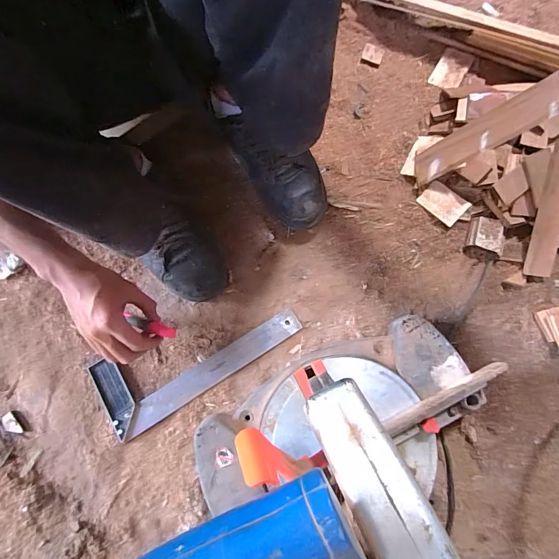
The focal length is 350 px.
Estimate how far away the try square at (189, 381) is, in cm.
51.5
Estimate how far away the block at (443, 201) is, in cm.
55.8
